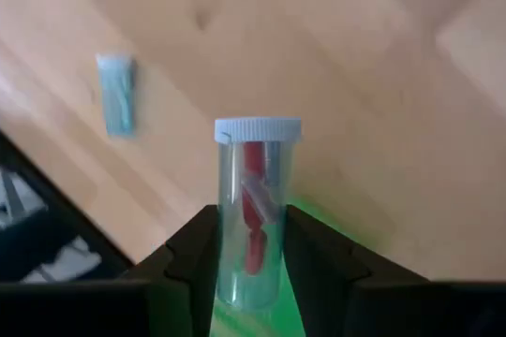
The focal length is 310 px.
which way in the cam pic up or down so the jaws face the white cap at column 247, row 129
Up.
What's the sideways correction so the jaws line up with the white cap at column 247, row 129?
Left by 4 mm.
